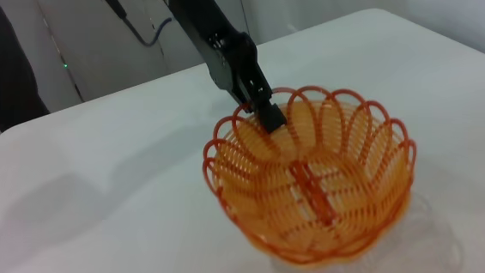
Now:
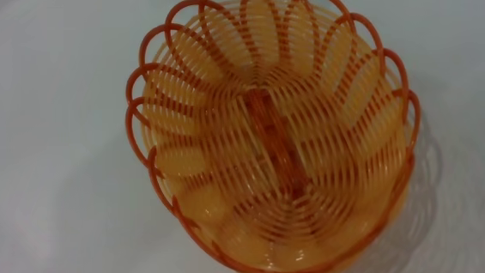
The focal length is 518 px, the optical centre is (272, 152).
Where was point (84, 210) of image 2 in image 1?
out of view
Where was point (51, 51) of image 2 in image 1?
[180, 230]
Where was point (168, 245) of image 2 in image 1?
out of view
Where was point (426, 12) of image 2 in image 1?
out of view
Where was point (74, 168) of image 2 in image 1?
out of view
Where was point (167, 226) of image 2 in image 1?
out of view
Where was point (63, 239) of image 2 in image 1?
out of view
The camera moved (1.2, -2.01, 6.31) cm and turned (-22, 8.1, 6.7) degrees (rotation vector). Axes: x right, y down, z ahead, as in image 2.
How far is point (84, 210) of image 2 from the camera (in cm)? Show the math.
In image 1: out of view, so can't triangulate
Depth by eye ≈ 30.9 cm
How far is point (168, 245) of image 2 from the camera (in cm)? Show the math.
In image 1: out of view, so can't triangulate
Depth by eye ≈ 28.7 cm
